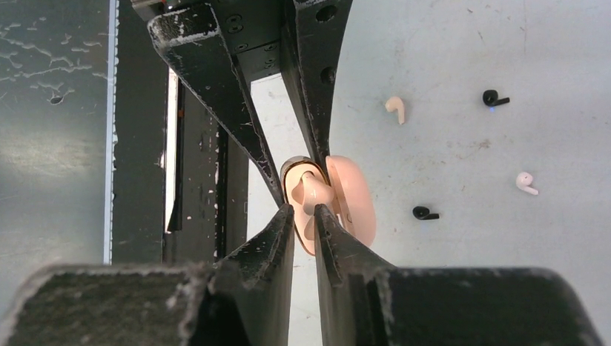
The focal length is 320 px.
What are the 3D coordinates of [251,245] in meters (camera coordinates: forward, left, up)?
(0.095, 0.016, -0.022)

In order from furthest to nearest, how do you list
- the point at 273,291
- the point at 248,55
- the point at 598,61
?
the point at 598,61, the point at 248,55, the point at 273,291

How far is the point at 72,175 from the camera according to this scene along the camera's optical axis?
361 millimetres

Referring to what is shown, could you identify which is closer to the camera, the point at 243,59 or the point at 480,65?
the point at 243,59

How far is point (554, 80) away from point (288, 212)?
1.268ft

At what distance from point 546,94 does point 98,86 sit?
51.1 cm

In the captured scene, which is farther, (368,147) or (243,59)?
(368,147)

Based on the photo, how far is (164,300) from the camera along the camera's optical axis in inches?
1.27

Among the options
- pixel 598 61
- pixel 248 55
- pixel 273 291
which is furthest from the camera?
pixel 598 61

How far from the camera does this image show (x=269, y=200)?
1.187 ft

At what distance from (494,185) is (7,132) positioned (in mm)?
559

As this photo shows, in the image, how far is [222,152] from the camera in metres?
0.363

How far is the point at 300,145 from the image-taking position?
36.1cm

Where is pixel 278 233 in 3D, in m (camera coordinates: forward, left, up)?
(0.103, 0.009, -0.020)

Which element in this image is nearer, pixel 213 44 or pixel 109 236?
pixel 213 44

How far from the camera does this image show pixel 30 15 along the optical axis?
0.361m

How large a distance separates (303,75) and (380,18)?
0.905 feet

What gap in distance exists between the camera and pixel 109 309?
0.032m

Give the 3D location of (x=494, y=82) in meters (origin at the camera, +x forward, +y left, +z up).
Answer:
(0.358, -0.214, 0.102)

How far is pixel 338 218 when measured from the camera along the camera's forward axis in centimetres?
15.6

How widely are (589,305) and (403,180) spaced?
0.254 meters

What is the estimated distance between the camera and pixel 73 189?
361 mm

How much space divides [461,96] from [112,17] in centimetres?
40.9
